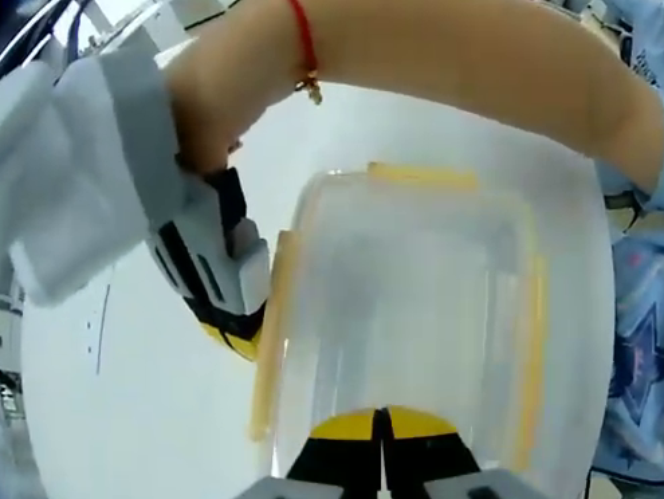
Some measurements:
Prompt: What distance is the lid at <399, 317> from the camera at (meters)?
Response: The lid at <399, 317> lies at roughly 0.20 m from the camera.

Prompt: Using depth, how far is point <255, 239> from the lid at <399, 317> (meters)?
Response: Between point <255, 239> and the lid at <399, 317>, the distance is 0.13 m.

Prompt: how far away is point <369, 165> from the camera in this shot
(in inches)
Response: Point <369, 165> appears at a camera distance of 10 in.

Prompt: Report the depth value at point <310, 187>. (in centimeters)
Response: Point <310, 187> has a depth from the camera of 25 cm.

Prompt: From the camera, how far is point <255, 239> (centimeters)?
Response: The distance from the camera to point <255, 239> is 12 cm.

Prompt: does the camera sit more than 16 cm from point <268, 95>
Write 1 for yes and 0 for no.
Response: 0

